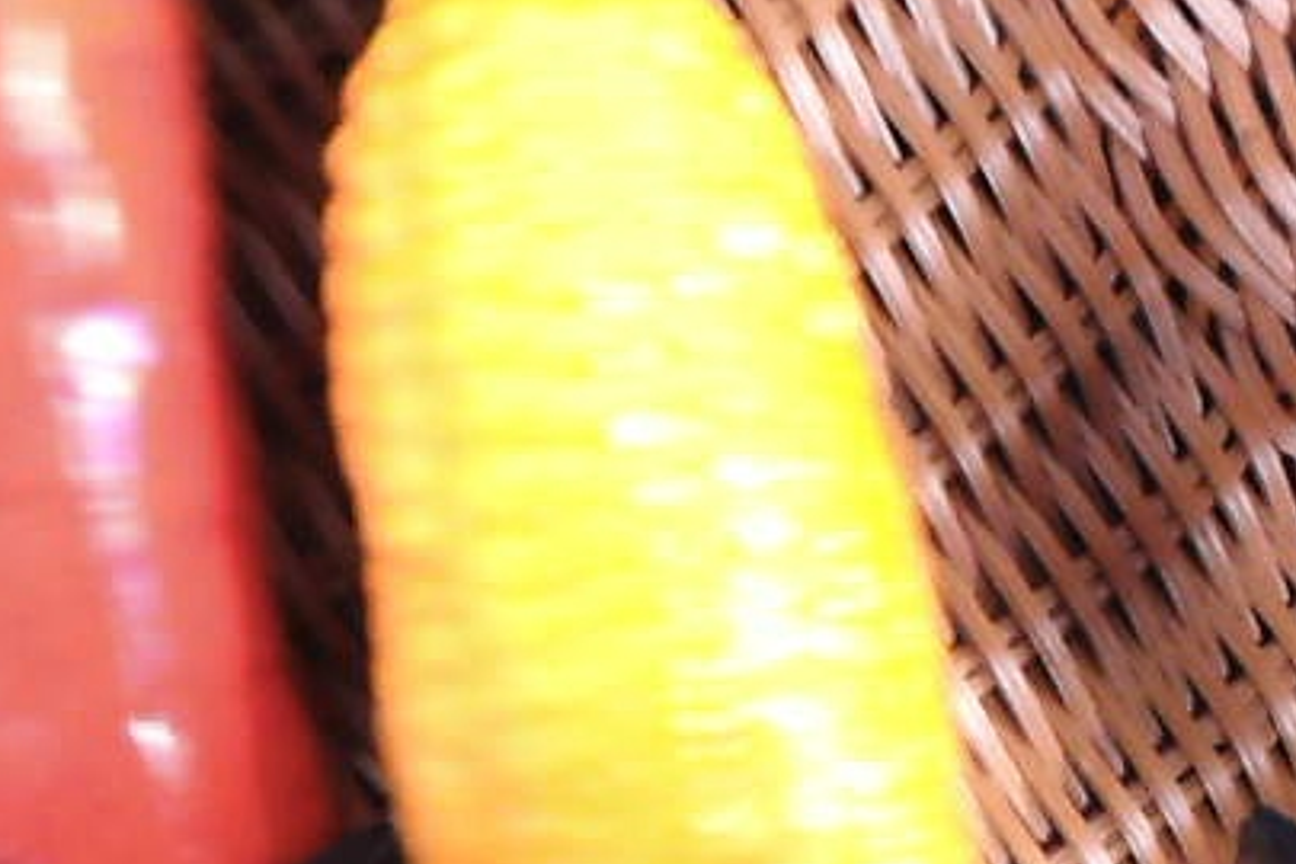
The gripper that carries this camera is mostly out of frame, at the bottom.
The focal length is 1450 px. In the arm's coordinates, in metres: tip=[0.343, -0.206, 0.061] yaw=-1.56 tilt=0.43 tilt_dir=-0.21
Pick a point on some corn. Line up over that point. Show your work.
Corn: at (660, 667)
Spot straight below the gripper: (839, 856)
Offset right in the image ~ -0.015 m
Offset up in the image ~ 0.017 m
Image right, in the arm's axes = (cos(yaw), sin(yaw)) = (cos(-1.56), sin(-1.56)) = (0.011, -1.000)
Image up, in the arm's axes = (-sin(yaw), cos(yaw)) = (1.000, 0.011)
Move = offset right * image right + offset up * image up = -0.015 * (0.011, -1.000) + 0.017 * (1.000, 0.011) = (0.017, 0.015) m
Goal = tip + move = (0.343, -0.206) + (0.017, 0.015) = (0.360, -0.191) m
Length of the move = sqrt(0.017**2 + 0.015**2) = 0.023 m
Already lined up (within 0.02 m)? 0.023 >= 0.02, so no
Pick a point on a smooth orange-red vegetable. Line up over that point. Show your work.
Smooth orange-red vegetable: at (4, 411)
Spot straight below the gripper: (839, 856)
Offset right in the image ~ -0.063 m
Offset up in the image ~ 0.036 m
Image right, in the arm's axes = (cos(yaw), sin(yaw)) = (cos(-1.56), sin(-1.56)) = (0.011, -1.000)
Image up, in the arm's axes = (-sin(yaw), cos(yaw)) = (1.000, 0.011)
Move = offset right * image right + offset up * image up = -0.063 * (0.011, -1.000) + 0.036 * (1.000, 0.011) = (0.035, 0.063) m
Goal = tip + move = (0.343, -0.206) + (0.035, 0.063) = (0.378, -0.143) m
Length of the move = sqrt(0.035**2 + 0.063**2) = 0.072 m
Already lined up (within 0.02 m)? 0.072 >= 0.02, so no
